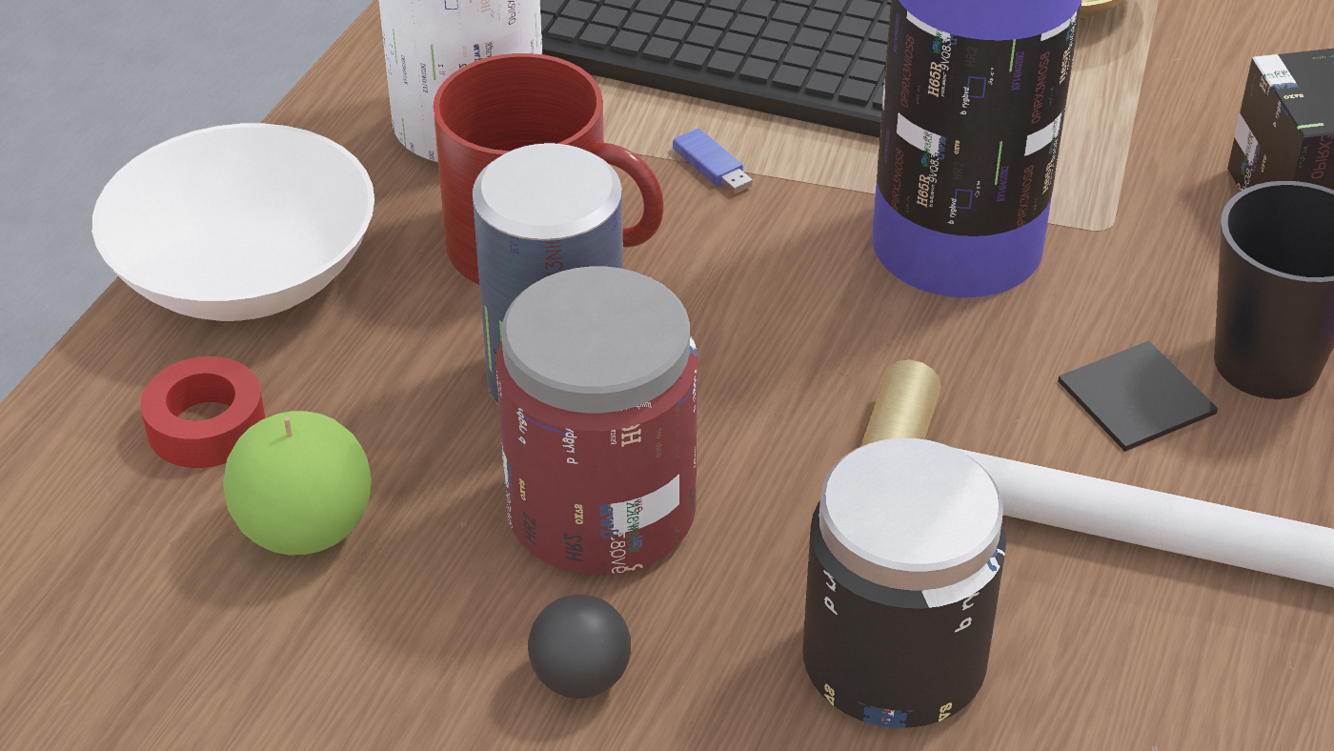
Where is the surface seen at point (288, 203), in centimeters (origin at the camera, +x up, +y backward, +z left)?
(8.9, -113.4, 19.6)

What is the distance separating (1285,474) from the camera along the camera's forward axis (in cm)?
100.9

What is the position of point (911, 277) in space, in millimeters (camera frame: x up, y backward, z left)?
(49, -1100, -123)

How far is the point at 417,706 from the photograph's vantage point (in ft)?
2.99

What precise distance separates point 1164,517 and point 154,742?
440 mm

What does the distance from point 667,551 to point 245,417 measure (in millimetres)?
207

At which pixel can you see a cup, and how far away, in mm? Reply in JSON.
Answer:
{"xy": [1267, 304], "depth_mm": 998}

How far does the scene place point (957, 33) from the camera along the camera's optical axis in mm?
992

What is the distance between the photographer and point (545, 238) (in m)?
0.95

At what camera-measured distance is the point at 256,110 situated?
98.43 inches

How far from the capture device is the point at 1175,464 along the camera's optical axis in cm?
101.3

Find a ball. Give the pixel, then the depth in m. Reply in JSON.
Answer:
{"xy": [579, 646], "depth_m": 0.887}

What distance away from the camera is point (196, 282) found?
1.10m

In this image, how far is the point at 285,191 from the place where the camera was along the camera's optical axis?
3.723 feet

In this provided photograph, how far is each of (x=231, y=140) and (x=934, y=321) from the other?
37.2cm

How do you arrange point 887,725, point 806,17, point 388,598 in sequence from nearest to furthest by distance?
point 887,725
point 388,598
point 806,17

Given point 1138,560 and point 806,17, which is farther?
point 806,17

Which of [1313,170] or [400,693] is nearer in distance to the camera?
[400,693]

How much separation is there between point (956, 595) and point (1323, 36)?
1.852 feet
